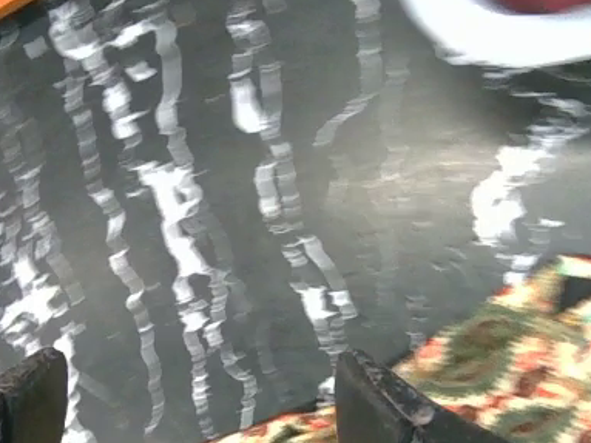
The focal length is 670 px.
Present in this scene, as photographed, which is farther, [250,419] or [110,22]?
[110,22]

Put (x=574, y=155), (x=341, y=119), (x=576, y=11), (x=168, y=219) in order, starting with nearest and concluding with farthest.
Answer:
(x=576, y=11)
(x=574, y=155)
(x=341, y=119)
(x=168, y=219)

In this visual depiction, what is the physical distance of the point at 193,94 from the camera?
1.124ft

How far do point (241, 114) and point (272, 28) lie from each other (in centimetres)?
4.3

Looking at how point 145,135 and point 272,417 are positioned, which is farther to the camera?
point 145,135

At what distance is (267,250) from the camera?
0.33 meters

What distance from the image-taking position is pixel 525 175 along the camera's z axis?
0.977 feet

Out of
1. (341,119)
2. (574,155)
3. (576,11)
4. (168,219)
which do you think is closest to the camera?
(576,11)

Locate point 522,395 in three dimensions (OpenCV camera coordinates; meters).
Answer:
(0.098, 0.076, 0.295)

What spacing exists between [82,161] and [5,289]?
0.09 meters

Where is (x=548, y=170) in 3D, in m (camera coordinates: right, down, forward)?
(0.106, -0.021, 0.295)

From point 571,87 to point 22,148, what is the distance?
0.28 metres

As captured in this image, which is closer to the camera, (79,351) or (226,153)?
(226,153)

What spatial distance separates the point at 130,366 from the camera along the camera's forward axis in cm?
35.1

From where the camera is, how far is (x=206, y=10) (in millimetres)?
341

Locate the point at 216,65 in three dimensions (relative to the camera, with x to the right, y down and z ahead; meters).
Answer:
(-0.040, -0.077, 0.339)

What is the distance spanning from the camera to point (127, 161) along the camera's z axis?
1.158 feet

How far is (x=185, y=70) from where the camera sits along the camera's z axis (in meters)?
0.34

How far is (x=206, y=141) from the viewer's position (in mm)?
340

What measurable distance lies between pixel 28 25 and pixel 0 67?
1.15 inches

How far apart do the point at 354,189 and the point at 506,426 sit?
126 millimetres

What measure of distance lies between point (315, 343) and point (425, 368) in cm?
5.2

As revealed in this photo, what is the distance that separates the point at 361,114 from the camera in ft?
1.04
